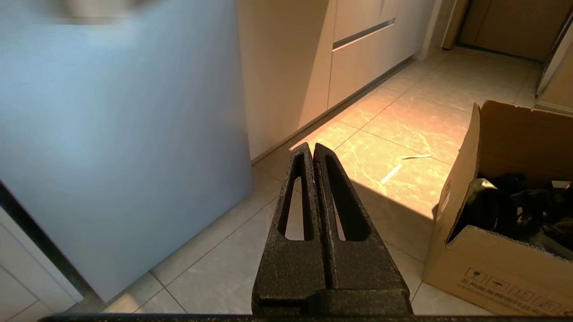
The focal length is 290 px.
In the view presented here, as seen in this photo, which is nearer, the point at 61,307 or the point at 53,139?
the point at 53,139

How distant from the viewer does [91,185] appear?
0.65 m

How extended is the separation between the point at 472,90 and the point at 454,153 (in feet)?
2.54

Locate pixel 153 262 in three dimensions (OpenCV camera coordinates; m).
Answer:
(-0.417, 0.314, 0.893)

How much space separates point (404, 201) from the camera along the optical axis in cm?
116.4

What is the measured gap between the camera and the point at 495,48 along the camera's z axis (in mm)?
2397

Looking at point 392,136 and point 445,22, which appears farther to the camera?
point 445,22

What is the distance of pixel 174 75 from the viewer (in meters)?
0.69

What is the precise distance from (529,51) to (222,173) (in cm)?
266.6

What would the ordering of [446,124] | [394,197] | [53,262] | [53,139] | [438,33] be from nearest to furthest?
[53,139] < [53,262] < [394,197] < [446,124] < [438,33]

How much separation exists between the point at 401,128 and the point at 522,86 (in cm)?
110.8

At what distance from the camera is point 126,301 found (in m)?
0.85

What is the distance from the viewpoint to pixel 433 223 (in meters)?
1.08

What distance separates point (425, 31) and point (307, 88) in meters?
1.45

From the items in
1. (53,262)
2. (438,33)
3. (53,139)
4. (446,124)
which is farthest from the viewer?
(438,33)

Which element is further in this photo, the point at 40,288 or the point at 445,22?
the point at 445,22

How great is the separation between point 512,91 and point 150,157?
2216 millimetres

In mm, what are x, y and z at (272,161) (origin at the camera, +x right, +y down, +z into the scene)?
(-69, -1, 1337)

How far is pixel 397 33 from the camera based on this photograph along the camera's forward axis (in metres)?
1.78

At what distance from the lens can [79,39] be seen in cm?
52.0

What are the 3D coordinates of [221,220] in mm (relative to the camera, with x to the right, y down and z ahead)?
(-246, 220, 1077)

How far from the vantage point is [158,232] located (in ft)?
2.81

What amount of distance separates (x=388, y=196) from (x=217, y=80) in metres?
0.81
